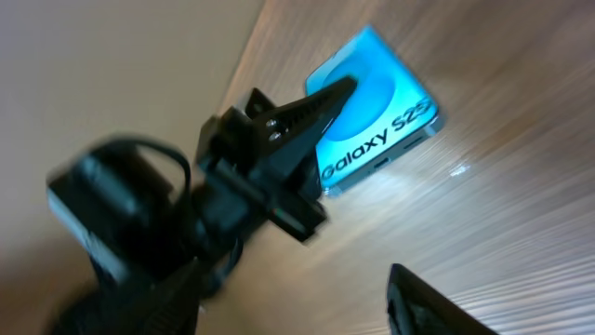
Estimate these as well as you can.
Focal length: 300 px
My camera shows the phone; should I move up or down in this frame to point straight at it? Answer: up
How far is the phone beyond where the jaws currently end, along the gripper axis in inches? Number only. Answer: 3.6
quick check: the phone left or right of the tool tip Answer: right
